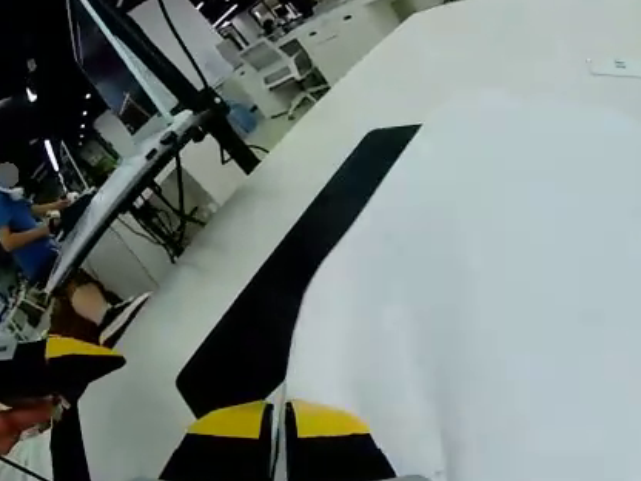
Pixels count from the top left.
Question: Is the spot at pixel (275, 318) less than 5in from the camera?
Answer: No.

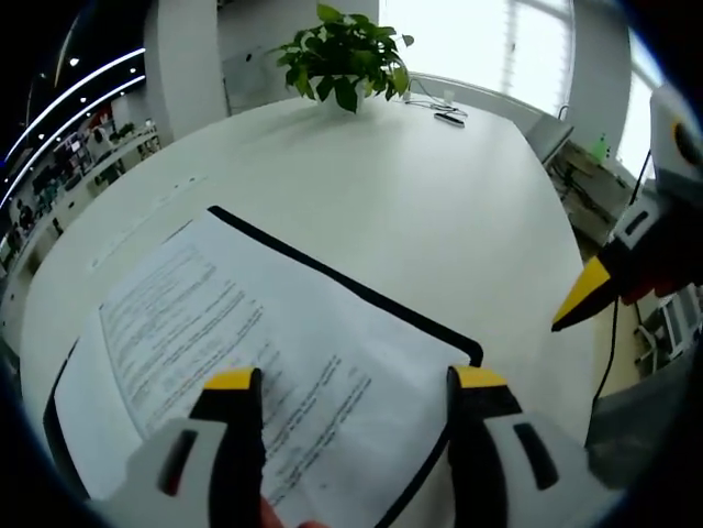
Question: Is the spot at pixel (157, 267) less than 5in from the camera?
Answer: No.

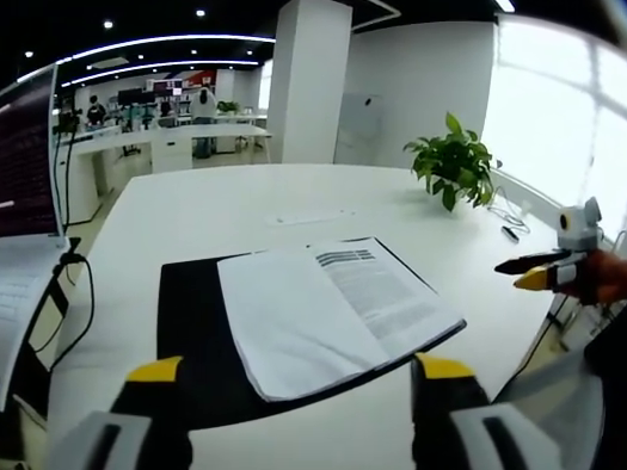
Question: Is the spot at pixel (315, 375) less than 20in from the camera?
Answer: Yes.

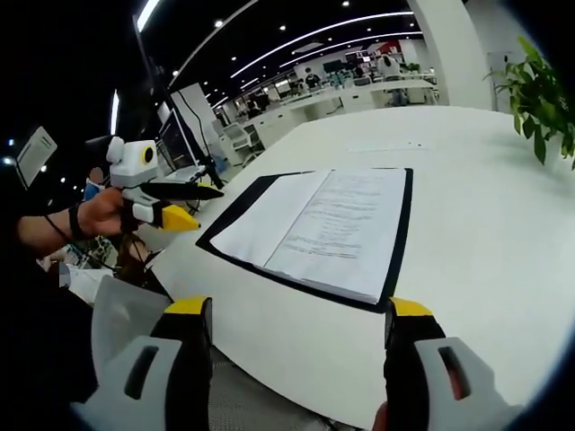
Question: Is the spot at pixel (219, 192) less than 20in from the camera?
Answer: Yes.

